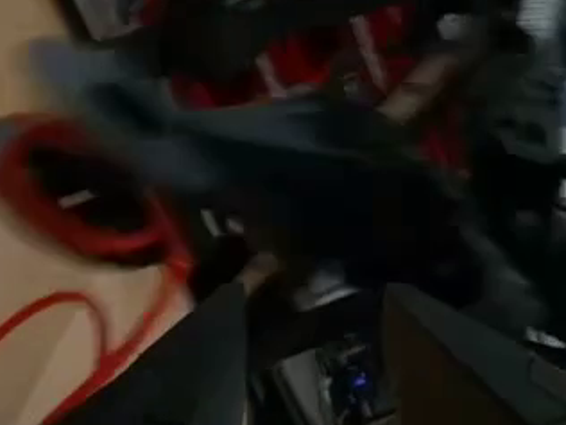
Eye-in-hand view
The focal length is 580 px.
Prompt: How far into the scene is the spot at pixel (455, 316), counting from the camera? No need to be exact. Spell it out.
Response: Nine centimetres

Prompt: Where along the depth axis is the spot at pixel (38, 422), counting from the camera? No need to be exact. Spell it out.
Response: Twenty-six centimetres

Prompt: Which is farther out, the spot at pixel (554, 205) or the spot at pixel (160, 348)?
Response: The spot at pixel (554, 205)

Prompt: The spot at pixel (147, 320) vs the spot at pixel (373, 169): is the first one nearer the camera?
Response: No

